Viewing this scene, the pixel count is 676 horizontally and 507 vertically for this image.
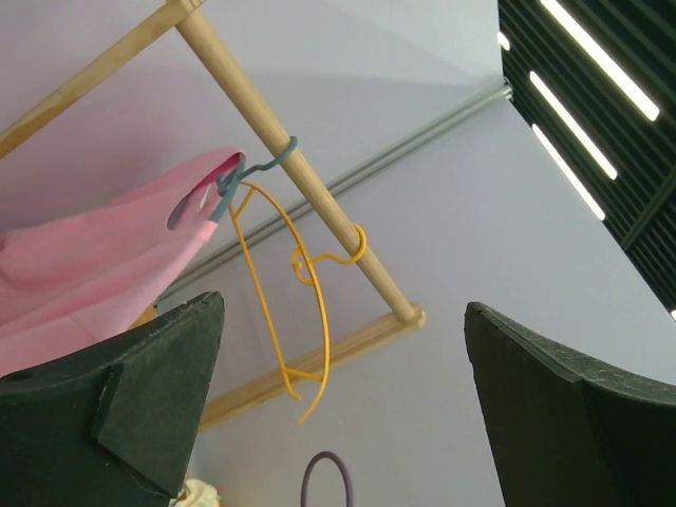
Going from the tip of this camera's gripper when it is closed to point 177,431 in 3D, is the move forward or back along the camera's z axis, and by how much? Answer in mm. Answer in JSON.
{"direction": "back", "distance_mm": 38}

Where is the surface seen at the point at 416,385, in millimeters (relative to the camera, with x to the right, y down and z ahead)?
(137, 243, 785)

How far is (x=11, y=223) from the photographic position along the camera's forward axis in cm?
68.9

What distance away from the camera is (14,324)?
1.217ft

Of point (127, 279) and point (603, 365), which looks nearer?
point (603, 365)

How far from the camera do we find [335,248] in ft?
3.056

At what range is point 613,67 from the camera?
95.91 inches

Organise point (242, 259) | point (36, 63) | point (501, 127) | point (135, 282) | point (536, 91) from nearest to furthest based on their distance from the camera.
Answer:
point (135, 282) → point (36, 63) → point (501, 127) → point (242, 259) → point (536, 91)

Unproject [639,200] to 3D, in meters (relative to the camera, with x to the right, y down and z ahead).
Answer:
(1.946, -0.377, 2.689)

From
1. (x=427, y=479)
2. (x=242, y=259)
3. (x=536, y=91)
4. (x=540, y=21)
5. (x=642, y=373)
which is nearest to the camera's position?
(x=642, y=373)

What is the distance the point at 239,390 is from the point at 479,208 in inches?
23.05

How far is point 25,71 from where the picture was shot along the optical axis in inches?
19.59

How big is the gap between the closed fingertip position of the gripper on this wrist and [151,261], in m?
0.290

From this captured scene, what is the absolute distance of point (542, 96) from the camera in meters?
3.123

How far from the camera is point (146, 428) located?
0.095 meters

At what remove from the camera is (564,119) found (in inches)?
117.77

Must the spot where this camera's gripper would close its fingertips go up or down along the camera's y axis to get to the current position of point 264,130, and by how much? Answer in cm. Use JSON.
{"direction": "up", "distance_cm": 15.5}

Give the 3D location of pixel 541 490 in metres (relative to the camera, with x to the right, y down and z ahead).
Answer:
(0.043, 0.051, 0.090)

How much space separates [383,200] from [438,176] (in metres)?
0.127

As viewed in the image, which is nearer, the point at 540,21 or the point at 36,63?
the point at 36,63

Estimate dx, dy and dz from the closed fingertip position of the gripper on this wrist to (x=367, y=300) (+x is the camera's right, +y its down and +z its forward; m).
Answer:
(0.048, 0.072, 0.718)

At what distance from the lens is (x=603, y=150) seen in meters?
2.804

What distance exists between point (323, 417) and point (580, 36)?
9.429 ft

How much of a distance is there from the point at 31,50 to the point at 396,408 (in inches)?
30.44

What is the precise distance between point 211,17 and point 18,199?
0.432m

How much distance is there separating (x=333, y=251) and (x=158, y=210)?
458 mm

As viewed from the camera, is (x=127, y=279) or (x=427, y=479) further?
(x=427, y=479)
